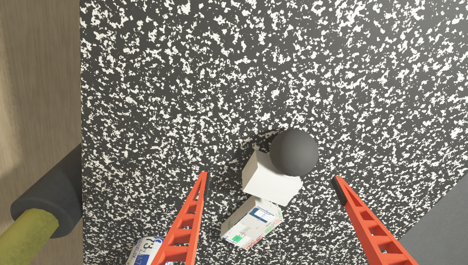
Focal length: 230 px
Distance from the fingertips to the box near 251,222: 21.2 cm.
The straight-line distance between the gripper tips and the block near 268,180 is 13.2 cm.
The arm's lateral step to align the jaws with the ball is 3.8 cm right.
